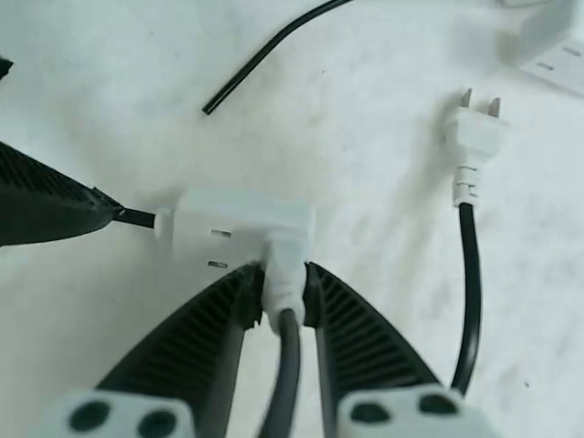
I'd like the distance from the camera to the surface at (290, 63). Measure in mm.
185 mm
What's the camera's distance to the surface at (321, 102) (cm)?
18.6 cm
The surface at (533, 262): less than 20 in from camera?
yep
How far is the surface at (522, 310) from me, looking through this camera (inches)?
7.7 in
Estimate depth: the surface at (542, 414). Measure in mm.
197 mm
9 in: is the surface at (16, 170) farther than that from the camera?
nope
